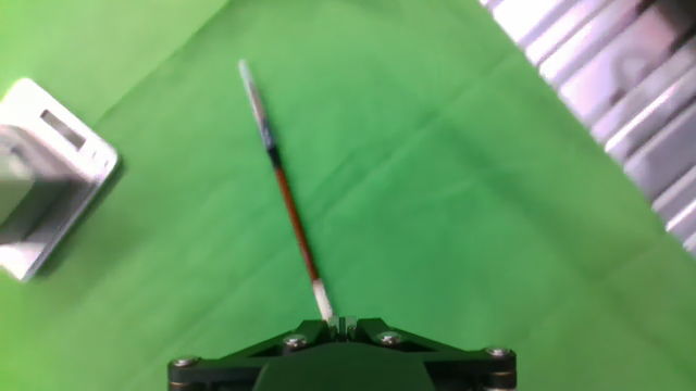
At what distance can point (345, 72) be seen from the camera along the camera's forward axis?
1.311ft

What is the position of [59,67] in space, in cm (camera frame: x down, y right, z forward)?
(-10.3, -24.4, 41.2)

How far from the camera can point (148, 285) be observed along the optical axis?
0.414m

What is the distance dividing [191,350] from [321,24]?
290 millimetres

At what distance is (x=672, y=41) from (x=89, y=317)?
526mm

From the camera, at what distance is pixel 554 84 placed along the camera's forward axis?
1.294 ft

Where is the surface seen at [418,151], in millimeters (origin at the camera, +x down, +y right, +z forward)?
(-32, 54, 399)

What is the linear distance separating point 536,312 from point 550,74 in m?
0.192

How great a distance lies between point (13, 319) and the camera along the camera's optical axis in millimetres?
419

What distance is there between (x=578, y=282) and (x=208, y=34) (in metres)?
0.362

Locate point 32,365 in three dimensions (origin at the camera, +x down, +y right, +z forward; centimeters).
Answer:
(14.9, -27.2, 41.9)

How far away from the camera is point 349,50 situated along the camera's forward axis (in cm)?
39.9

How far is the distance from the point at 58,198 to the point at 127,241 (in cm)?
6.4

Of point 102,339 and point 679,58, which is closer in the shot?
point 679,58

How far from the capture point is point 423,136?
398mm

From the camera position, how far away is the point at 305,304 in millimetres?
408

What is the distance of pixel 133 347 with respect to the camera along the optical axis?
16.35 inches

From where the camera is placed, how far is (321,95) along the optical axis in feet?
1.317

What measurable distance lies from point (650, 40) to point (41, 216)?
1.666 ft
